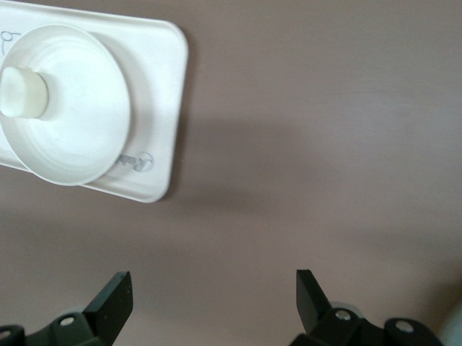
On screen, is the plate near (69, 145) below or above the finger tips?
In the image, the plate near (69, 145) is above the finger tips.
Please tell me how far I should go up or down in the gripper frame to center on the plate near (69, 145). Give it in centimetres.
Move the gripper 7.3 cm up.
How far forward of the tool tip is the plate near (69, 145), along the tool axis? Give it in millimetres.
The plate near (69, 145) is 230 mm ahead.
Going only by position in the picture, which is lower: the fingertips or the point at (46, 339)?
The point at (46, 339) is lower in the picture.
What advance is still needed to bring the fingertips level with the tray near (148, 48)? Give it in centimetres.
19.4 cm forward.
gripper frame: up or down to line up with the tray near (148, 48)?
It's up in the gripper's frame.
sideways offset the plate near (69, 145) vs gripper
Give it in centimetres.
About 21.2 cm to the left.
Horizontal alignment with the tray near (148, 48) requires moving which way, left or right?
Left, I think.
